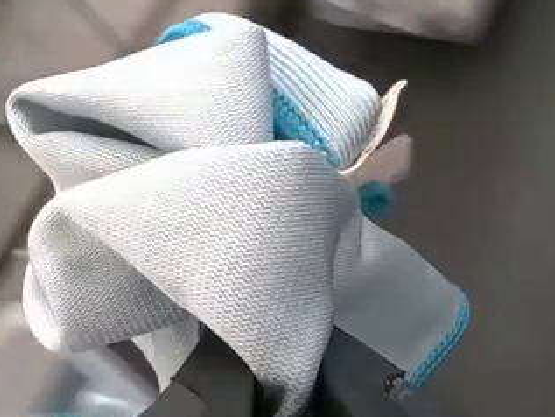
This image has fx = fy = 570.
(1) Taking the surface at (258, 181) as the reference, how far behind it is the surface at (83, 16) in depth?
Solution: Approx. 2288 millimetres.
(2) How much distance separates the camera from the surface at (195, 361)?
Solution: Approx. 79 millimetres.
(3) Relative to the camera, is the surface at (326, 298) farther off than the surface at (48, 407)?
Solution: Nope.
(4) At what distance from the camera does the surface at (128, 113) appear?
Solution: Approx. 100 millimetres.
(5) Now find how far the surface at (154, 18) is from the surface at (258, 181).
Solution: Approx. 2280 millimetres.
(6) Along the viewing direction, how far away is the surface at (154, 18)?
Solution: Approx. 2194 millimetres.
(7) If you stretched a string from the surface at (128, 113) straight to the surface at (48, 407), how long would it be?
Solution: Approx. 319 millimetres.
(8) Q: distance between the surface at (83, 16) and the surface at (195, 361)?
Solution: Approx. 2572 millimetres.
